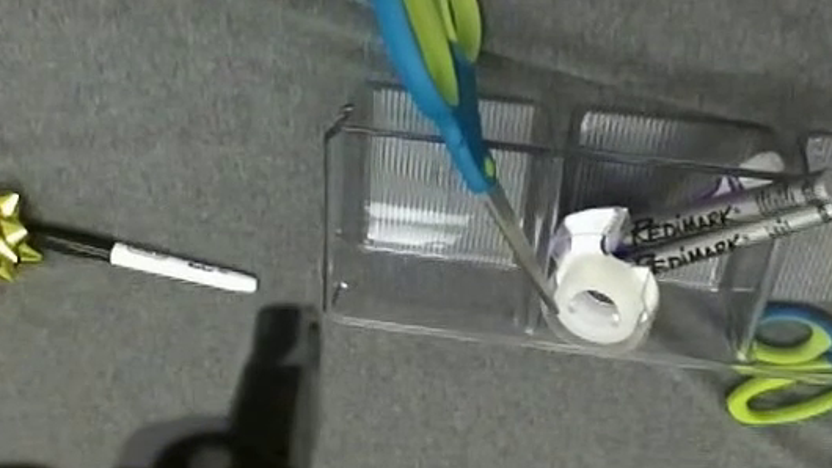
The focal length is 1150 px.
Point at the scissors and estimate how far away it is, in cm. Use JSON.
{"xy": [424, 0], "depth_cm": 49.7}
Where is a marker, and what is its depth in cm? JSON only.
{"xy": [62, 241], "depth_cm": 68.2}
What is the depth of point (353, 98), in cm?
59.6
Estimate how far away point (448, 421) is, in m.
0.753
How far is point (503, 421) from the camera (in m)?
0.746
